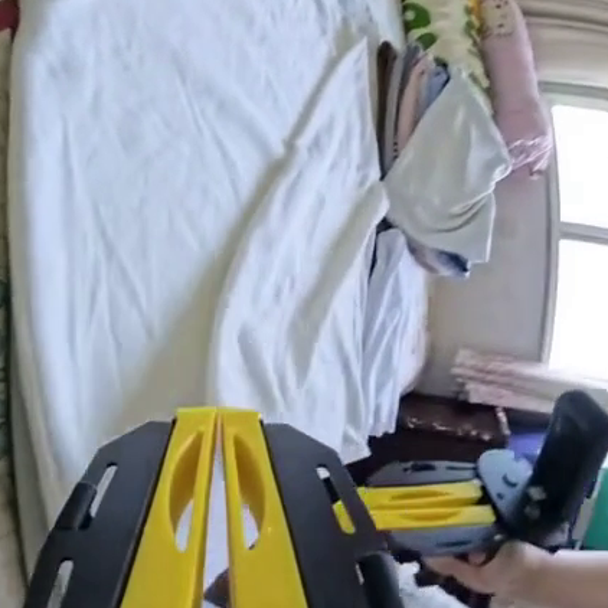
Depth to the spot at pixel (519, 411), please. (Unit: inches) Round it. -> 57 inches
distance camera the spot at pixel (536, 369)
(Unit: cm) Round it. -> 152 centimetres
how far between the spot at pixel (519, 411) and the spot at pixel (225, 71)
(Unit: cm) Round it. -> 159 centimetres
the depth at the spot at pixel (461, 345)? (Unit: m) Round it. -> 1.70 metres
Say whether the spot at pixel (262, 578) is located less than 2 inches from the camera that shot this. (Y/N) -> N
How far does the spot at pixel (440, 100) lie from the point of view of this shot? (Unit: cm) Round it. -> 70 centimetres
